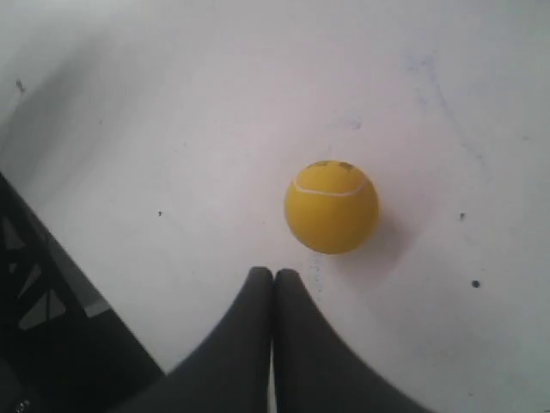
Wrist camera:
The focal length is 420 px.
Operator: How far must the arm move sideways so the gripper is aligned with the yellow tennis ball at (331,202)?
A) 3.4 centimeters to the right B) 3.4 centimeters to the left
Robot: A) 3.4 centimeters to the right
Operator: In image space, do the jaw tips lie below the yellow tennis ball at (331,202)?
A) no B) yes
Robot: B) yes
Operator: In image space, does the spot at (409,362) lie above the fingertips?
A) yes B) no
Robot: B) no
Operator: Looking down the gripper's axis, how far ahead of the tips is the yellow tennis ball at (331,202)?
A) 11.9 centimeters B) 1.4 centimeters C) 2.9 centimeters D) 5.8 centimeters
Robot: A) 11.9 centimeters
